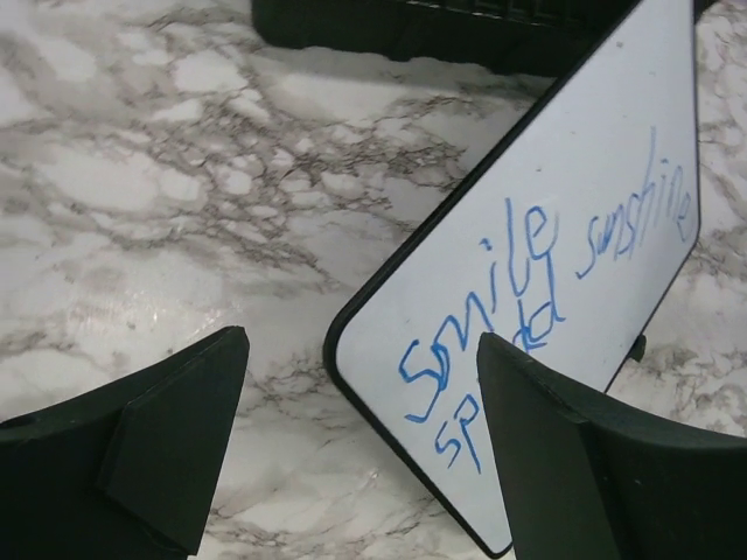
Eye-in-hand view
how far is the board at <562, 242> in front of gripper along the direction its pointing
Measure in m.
The board at <562, 242> is 0.146 m ahead.

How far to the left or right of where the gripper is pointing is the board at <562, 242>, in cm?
About 13.6 cm to the right, I think.

